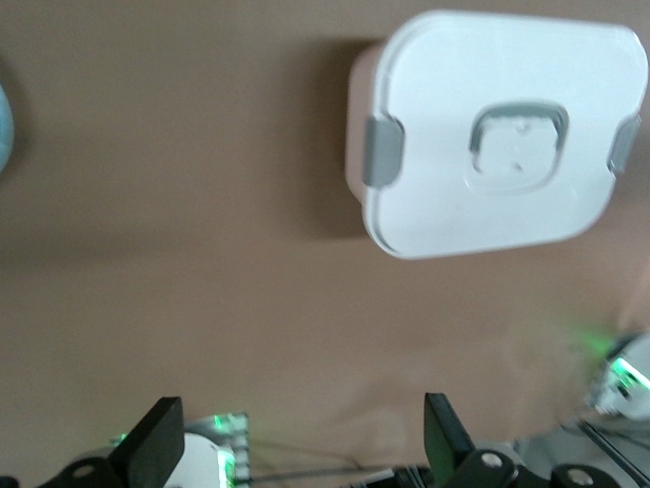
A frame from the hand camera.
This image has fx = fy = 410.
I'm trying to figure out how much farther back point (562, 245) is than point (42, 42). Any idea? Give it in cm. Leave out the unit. 33.1
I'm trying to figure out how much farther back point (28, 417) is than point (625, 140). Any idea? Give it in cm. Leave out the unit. 7.2
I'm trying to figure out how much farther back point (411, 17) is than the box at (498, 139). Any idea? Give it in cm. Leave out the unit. 7.6
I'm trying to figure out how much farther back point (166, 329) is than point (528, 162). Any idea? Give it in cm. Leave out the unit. 11.8
